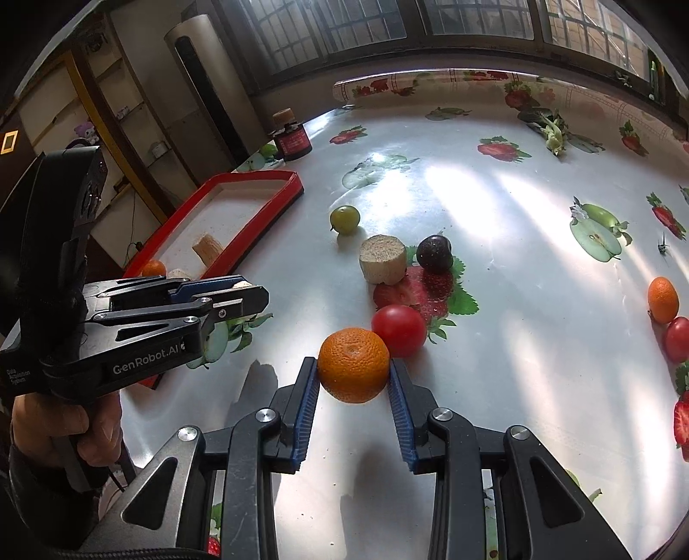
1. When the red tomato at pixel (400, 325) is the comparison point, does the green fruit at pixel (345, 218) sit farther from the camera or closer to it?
farther
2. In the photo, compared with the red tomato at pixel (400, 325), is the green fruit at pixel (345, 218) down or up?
up
